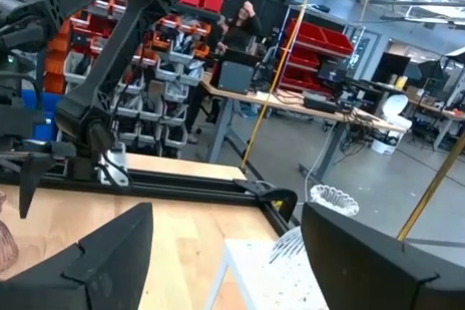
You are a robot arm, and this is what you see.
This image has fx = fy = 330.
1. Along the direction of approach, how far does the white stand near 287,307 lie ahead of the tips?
10.7 cm
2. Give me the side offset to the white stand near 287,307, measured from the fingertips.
6.4 cm to the right
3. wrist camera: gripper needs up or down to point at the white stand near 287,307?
down
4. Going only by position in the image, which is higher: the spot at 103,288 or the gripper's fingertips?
the gripper's fingertips
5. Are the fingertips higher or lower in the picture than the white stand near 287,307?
higher
